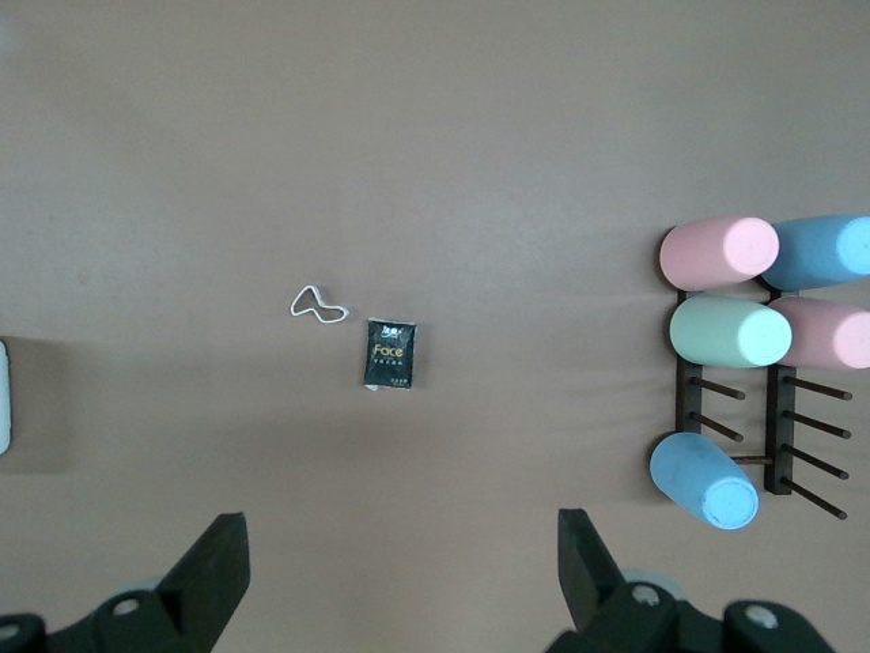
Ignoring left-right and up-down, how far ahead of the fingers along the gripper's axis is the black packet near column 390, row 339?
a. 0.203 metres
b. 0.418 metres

b

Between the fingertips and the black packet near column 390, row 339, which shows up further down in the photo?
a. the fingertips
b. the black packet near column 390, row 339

a

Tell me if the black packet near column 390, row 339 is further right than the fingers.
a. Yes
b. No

b

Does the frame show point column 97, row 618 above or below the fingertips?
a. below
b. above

a

